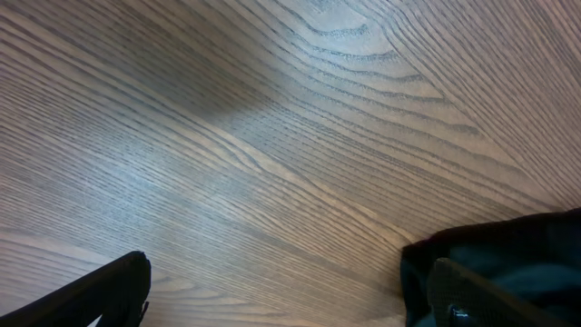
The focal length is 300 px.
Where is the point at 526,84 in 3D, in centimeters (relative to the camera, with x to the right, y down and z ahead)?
(20.2, -6.8, 25.1)

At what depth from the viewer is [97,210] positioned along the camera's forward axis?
0.241m

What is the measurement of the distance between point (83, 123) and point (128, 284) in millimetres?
172

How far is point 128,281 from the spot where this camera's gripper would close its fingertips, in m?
0.047

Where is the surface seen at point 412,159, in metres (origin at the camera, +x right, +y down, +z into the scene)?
(0.110, -0.005, 0.269)

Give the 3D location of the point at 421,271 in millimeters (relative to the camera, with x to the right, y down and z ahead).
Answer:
(142, 117, 323)

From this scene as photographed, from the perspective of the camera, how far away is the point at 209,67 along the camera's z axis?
20.3cm

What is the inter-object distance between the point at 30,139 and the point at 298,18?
8.09 inches

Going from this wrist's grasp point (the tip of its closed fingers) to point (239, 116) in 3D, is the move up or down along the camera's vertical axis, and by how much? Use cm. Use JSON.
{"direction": "up", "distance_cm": 7.0}

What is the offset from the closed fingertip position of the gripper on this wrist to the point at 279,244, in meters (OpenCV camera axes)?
(-0.012, 0.046, 0.197)

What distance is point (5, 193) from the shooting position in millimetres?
222

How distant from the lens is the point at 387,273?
34.2cm

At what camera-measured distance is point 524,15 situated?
222 millimetres

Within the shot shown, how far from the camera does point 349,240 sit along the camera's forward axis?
306 millimetres

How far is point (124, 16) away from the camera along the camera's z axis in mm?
180

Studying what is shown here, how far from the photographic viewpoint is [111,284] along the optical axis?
75mm

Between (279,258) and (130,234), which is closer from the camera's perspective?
(130,234)

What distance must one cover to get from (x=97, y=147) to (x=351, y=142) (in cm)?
19.7

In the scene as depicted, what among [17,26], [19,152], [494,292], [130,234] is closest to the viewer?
[494,292]

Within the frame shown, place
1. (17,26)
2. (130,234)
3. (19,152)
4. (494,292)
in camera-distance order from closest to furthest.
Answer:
(494,292) < (17,26) < (19,152) < (130,234)

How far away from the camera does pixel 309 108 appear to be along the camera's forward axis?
0.229m

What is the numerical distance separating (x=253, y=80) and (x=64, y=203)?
18.1 centimetres

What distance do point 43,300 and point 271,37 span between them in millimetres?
184

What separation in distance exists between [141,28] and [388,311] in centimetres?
40.2

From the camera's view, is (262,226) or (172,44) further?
(262,226)

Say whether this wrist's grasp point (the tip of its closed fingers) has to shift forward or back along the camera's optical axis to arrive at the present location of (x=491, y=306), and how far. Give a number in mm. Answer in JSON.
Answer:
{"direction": "back", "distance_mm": 28}

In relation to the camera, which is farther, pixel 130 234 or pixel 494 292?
pixel 130 234
